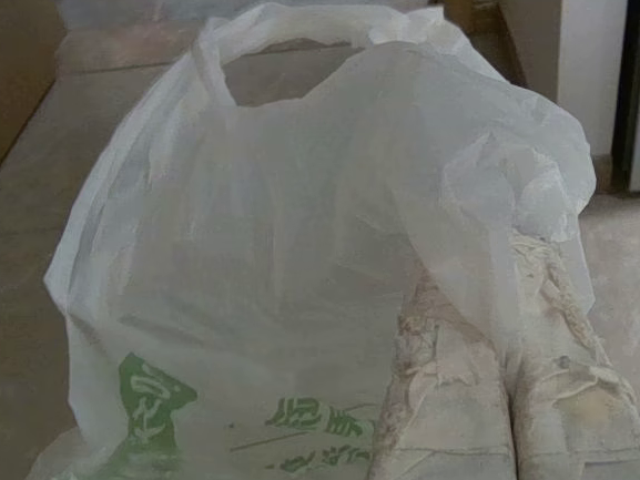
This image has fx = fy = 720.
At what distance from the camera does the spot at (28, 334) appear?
Approximately 1.19 meters.
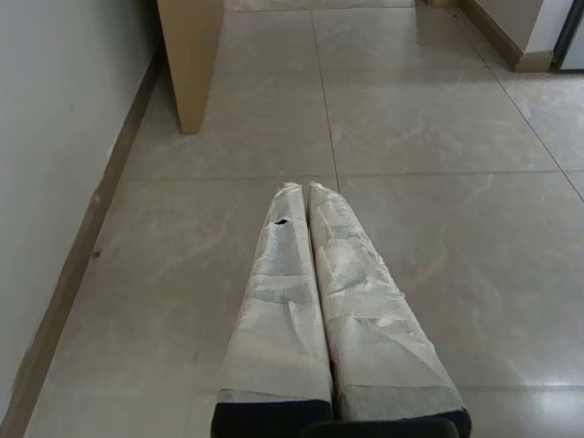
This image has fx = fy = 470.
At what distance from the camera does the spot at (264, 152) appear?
Approximately 1.34 meters.
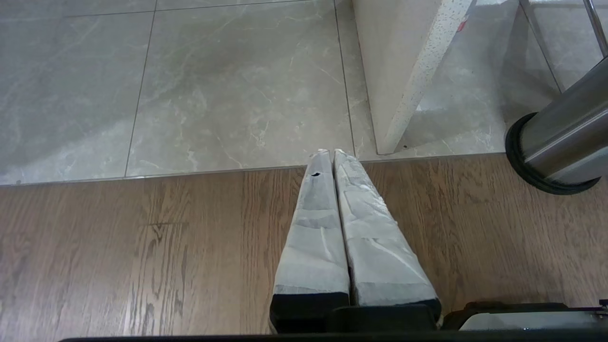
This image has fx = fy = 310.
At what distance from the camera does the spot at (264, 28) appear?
Approximately 0.99 meters.
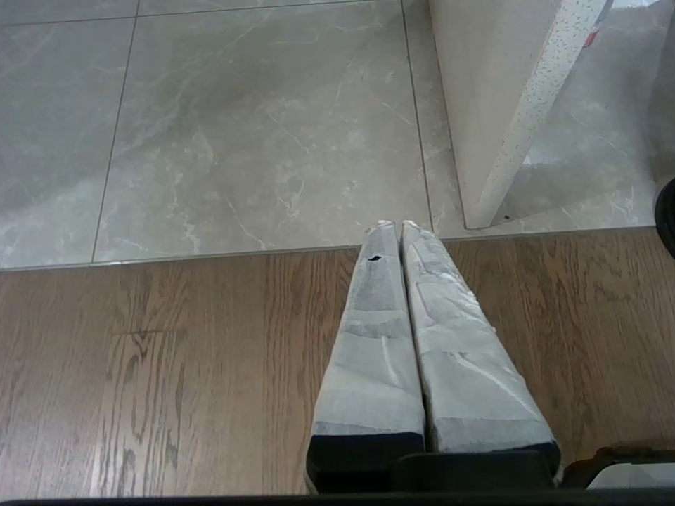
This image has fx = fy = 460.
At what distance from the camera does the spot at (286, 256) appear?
Approximately 0.80 meters.
